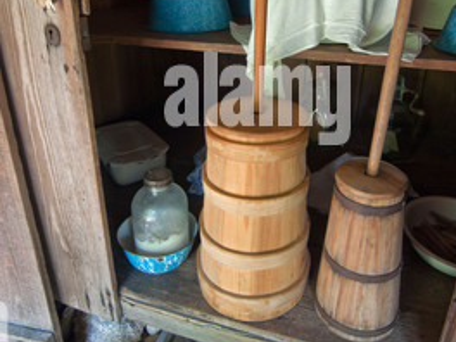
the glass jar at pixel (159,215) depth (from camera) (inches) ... 50.8
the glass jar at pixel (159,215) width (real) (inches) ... 6.3
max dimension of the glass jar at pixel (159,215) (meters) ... 0.244
